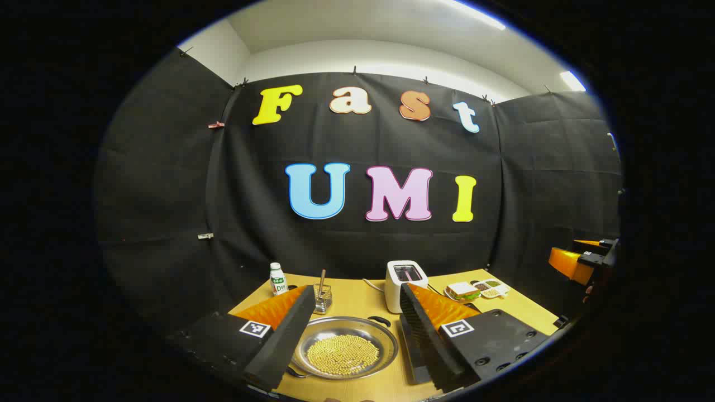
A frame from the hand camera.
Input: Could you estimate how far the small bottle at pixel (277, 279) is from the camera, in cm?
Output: 54.3 centimeters
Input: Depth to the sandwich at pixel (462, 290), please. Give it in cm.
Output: 53.3 centimeters
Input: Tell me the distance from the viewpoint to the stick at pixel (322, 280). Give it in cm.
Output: 61.7 centimeters
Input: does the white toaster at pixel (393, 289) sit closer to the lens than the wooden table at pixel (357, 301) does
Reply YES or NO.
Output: YES
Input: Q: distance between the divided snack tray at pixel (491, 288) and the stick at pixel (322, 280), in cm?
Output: 71.9 centimeters
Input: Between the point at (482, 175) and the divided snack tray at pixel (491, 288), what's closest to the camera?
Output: the divided snack tray at pixel (491, 288)
